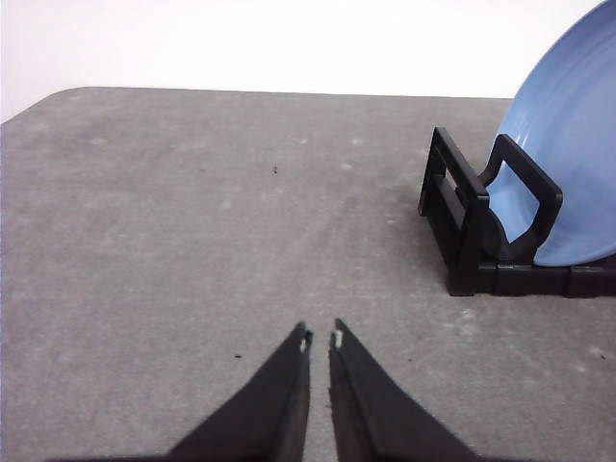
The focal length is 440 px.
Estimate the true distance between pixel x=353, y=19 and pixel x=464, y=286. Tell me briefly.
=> Just about 50.1 centimetres.
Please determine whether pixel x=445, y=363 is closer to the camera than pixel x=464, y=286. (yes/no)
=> yes
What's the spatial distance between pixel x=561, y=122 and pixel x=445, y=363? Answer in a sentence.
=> I'd say 22.8 centimetres.
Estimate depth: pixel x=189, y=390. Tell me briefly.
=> About 23.7 centimetres.
